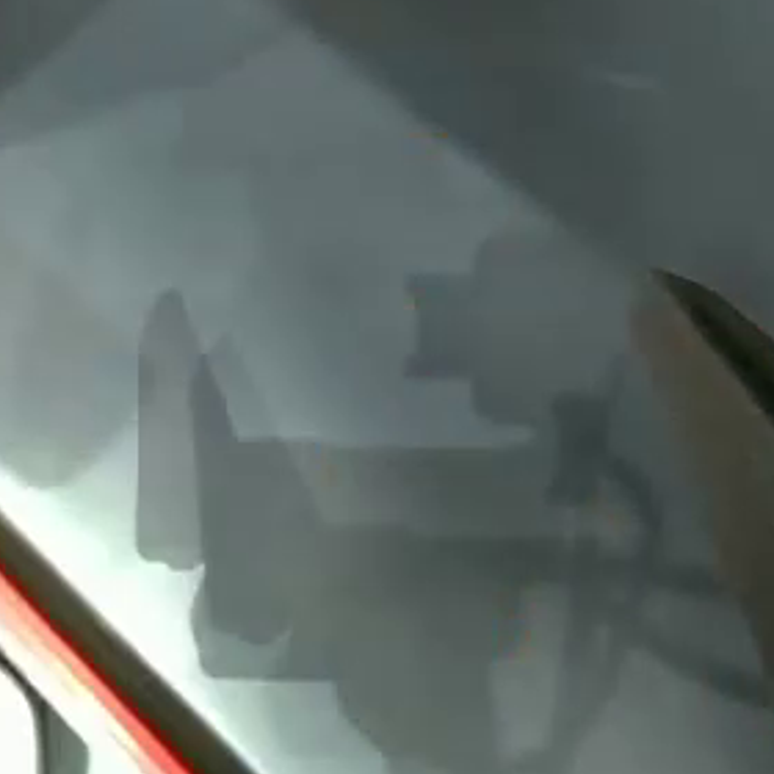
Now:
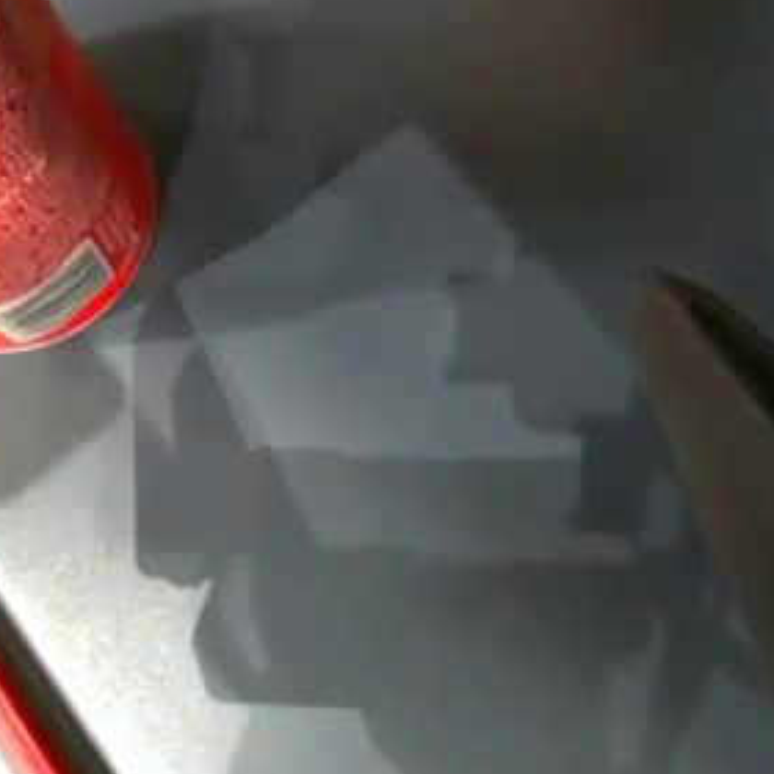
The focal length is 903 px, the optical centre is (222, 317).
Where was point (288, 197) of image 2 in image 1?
[70, 21]
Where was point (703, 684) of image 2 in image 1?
[463, 358]
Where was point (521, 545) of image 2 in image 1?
[299, 273]
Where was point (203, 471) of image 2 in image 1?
[21, 255]
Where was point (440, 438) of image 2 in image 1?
[222, 197]
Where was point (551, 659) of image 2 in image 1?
[334, 359]
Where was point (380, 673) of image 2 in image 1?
[191, 394]
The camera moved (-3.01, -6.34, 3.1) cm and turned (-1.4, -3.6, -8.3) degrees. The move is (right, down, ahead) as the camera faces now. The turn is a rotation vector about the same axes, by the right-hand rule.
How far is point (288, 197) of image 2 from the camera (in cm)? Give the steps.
Same point in image 1: (70, 21)
Lens distortion: small
With the camera's turn undone = (70, 21) rotated by (1.4, 3.6, 8.3) degrees = (172, -16)
Parallax in y = -16 − 197 = -213 px
Pixels from centre = -16 − 317 = -333 px
Depth = (focal length × move down − pixels from centre × move ahead) ÷ parallax = (903 × (-6.34) − (-333) × 3.1) ÷ (-213) = (-5725.02 − (-1032.3)) ÷ (-213) = -4692.72 ÷ (-213) = 22.0 cm
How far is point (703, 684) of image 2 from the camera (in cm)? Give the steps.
Same point in image 1: (463, 358)
Lens distortion: small
With the camera's turn undone = (463, 358) rotated by (1.4, 3.6, 8.3) degrees = (517, 376)
Parallax in y = 376 − 684 = -308 px
Pixels from centre = 376 − 317 = 59 px
Depth = (focal length × move down − pixels from centre × move ahead) ÷ parallax = (903 × (-6.34) − 59 × 3.1) ÷ (-308) = (-5725.02 − 182.9) ÷ (-308) = -5907.92 ÷ (-308) = 19.2 cm
